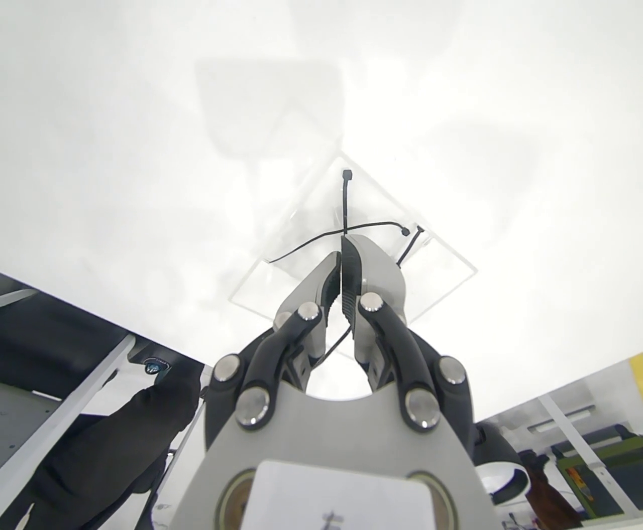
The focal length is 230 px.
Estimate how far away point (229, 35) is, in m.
0.099
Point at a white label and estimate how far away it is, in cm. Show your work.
Pixel: (289, 496)
Endpoints: (250, 495), (430, 495)
Apparent span = 430 - 250 = 180 px
Real span ≈ 3.4 cm
Distance = focal length * real span / apparent span = 230 * 3.4 / 180 = 4.3 cm
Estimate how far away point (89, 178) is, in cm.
12.6
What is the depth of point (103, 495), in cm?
57.5
